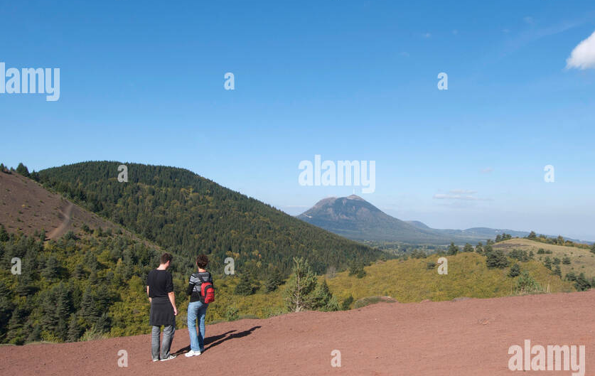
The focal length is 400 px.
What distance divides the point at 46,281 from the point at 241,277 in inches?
1209

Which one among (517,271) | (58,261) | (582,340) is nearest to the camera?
(582,340)

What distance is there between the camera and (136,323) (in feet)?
180

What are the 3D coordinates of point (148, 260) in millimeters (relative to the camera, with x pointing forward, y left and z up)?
(76105, 26516, -13378)

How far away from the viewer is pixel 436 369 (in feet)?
22.3

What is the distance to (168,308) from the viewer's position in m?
8.93

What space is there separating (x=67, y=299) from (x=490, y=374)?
58.1 metres

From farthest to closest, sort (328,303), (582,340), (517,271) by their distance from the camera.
(517,271) > (328,303) > (582,340)

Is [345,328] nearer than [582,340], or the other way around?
[582,340]

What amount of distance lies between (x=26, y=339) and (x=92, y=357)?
50.9 meters

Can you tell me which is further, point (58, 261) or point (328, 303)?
point (58, 261)

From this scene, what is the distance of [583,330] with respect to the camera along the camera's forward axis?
27.6 ft

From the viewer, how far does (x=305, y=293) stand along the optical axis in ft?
71.9

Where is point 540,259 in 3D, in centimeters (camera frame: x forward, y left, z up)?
(4553, -2932, -864)

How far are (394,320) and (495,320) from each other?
113 inches

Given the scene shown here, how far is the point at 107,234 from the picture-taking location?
83387 mm

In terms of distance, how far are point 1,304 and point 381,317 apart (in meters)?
55.3

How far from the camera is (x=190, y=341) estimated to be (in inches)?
364

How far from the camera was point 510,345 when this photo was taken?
7835 mm

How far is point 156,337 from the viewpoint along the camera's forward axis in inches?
359

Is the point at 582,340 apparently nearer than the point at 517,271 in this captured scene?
Yes

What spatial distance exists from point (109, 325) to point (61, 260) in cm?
1881

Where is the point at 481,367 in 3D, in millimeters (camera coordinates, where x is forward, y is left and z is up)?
(6643, -3237, -3152)
